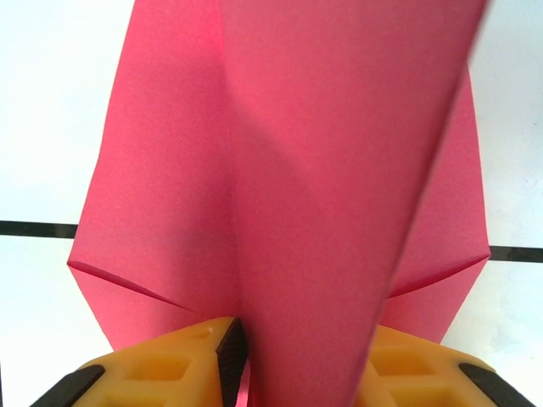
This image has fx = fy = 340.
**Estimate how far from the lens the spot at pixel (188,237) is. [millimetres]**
85

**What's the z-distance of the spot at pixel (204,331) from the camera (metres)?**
0.078

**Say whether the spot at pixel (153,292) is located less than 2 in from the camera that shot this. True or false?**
false

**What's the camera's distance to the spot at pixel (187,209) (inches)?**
3.3

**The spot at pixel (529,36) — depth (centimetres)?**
7.6

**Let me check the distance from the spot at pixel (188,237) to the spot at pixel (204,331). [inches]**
0.9

